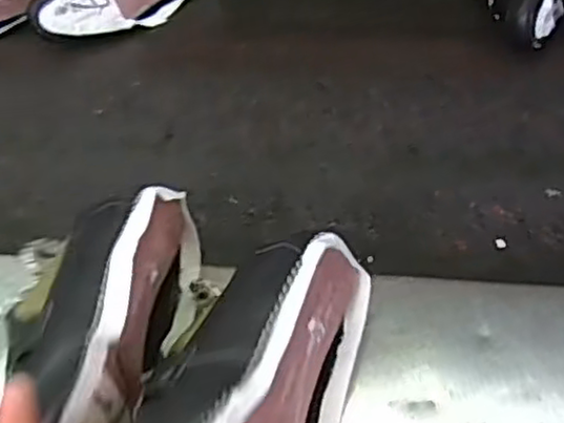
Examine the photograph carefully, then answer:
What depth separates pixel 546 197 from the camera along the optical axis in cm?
61.6

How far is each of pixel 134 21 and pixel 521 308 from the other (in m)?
0.624

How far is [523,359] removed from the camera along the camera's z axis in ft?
1.518

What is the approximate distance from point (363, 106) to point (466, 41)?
0.168m

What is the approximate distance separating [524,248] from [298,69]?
0.346 metres

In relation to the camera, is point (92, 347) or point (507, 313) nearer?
point (92, 347)

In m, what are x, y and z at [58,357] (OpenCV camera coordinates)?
(-0.119, 0.078, 0.405)

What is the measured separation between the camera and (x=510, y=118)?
694mm

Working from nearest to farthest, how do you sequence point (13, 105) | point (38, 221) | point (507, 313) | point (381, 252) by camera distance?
point (507, 313) < point (381, 252) < point (38, 221) < point (13, 105)

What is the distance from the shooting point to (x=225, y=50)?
2.807ft

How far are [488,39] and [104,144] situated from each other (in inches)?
17.30

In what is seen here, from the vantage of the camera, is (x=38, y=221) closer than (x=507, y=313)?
No

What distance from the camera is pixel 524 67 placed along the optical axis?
74.3 centimetres

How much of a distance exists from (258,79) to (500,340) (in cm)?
43.4

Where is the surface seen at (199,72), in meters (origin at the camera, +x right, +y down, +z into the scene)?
(-0.094, -0.161, 0.822)

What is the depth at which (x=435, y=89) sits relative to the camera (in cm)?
74.8

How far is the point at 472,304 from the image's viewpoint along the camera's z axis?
0.494m

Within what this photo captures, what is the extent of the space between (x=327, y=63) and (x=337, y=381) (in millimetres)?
451

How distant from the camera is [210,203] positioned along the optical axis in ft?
2.136

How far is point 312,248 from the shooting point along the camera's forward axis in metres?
0.448

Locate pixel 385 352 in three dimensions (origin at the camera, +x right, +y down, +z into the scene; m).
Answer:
(0.071, 0.093, 0.484)

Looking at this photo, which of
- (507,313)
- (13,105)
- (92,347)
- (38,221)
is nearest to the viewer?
(92,347)
